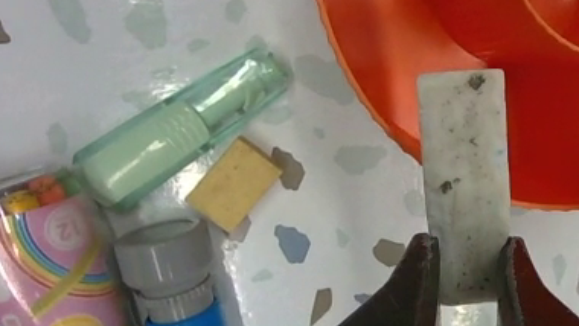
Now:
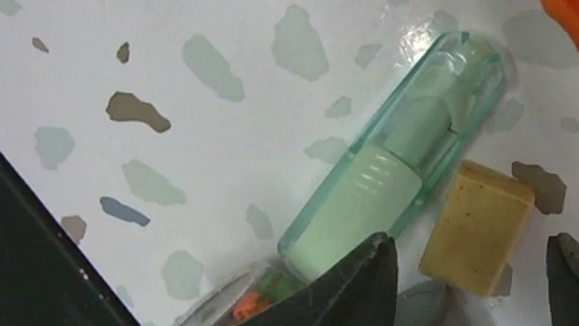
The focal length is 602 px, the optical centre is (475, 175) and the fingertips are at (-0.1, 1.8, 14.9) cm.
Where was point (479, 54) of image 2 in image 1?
[276, 68]
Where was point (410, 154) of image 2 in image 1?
[208, 116]
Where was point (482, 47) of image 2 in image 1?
[279, 66]
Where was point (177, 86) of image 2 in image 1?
[32, 15]
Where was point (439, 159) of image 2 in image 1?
[227, 126]
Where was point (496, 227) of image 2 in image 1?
[252, 182]
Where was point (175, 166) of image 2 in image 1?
out of view
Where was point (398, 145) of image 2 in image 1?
[202, 107]
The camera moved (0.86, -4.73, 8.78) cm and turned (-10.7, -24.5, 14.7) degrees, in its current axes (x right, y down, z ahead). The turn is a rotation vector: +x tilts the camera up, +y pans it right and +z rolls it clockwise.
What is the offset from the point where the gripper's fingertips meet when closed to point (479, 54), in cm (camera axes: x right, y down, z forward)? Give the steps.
Same point in image 1: (276, 68)
Lens distortion: small
Without the rotation = (276, 68) rotated by (10.7, 24.5, -14.7) degrees = (501, -22)
Shift in y = -22 − 54 = -76 px
Pixels from centre = -22 − 175 = -197 px
Depth = (focal length × move down − pixels from centre × move ahead) ÷ shift = (602 × (-4.73) − (-197) × 8.78) ÷ (-76) = (-2847.46 − (-1729.66)) ÷ (-76) = -1117.8 ÷ (-76) = 14.7 cm
Right of the camera = (x − centre x) × depth ÷ focal length = (479 − 475) × 14.7 ÷ 602 = 0.1 cm
Down from the camera = (y − centre y) × depth ÷ focal length = (54 − 175) × 14.7 ÷ 602 = -3.0 cm
Offset = (right, down, depth) − fingertips = (0.1, -3.0, 14.7) − (-0.1, 1.8, 14.9) = (0.2, -4.8, -0.2) cm
If I closed now, would that point be between the fingertips? no
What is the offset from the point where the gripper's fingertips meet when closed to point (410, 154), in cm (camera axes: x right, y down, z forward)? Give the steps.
Same point in image 1: (208, 116)
Lens distortion: small
Without the rotation = (208, 116) rotated by (10.7, 24.5, -14.7) degrees = (456, 44)
Shift in y = 44 − 154 = -110 px
Pixels from centre = 44 − 175 = -131 px
Depth = (focal length × move down − pixels from centre × move ahead) ÷ shift = (602 × (-4.73) − (-131) × 8.78) ÷ (-110) = (-2847.46 − (-1150.18)) ÷ (-110) = -1697.28 ÷ (-110) = 15.4 cm
Right of the camera = (x − centre x) × depth ÷ focal length = (410 − 475) × 15.4 ÷ 602 = -1.7 cm
Down from the camera = (y − centre y) × depth ÷ focal length = (154 − 175) × 15.4 ÷ 602 = -0.5 cm
Offset = (right, down, depth) − fingertips = (-1.7, -0.5, 15.4) − (-0.1, 1.8, 14.9) = (-1.6, -2.3, 0.5) cm
If I closed now, would that point be between the fingertips? no
